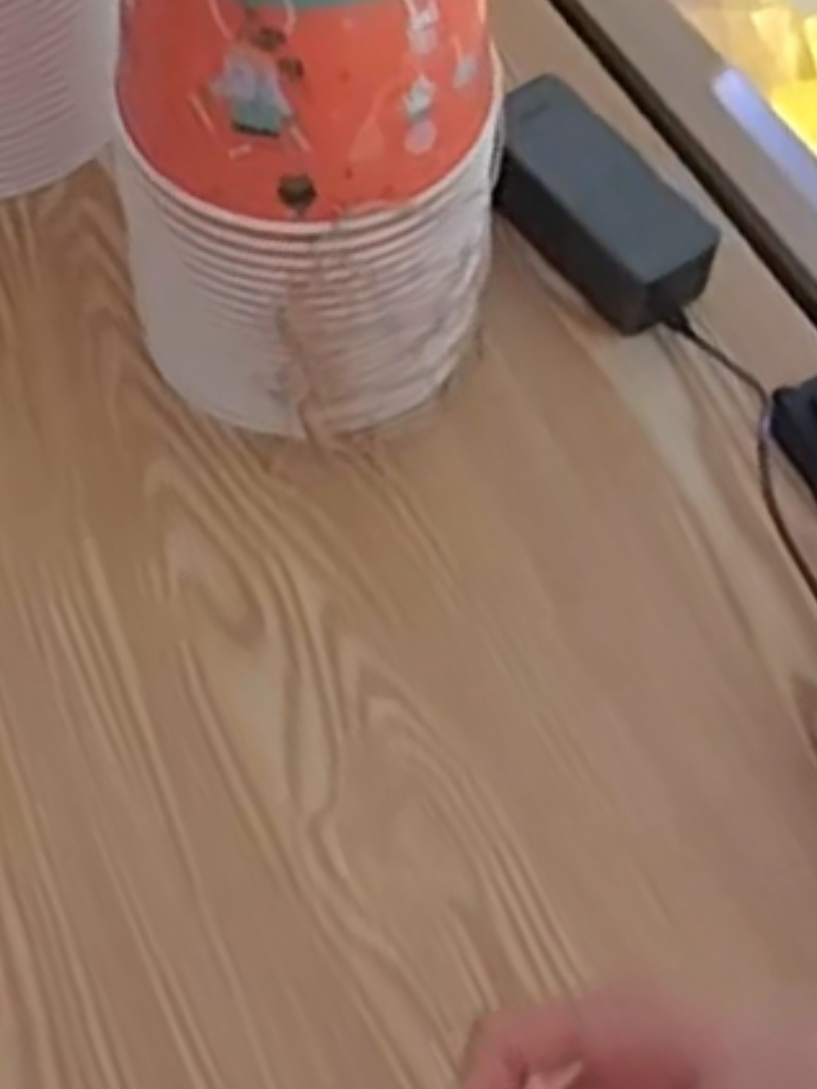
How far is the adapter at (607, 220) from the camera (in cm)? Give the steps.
Opposite edges: (504, 97), (704, 291)
True size ≈ 13.6 cm
Apparent size = sqrt((704 - 504)^2 + (291 - 97)^2) = 279 px
Focal length ≈ 1650 px
Depth = focal length * true size / apparent size = 1650 * 13.6 / 279 = 80.4 cm
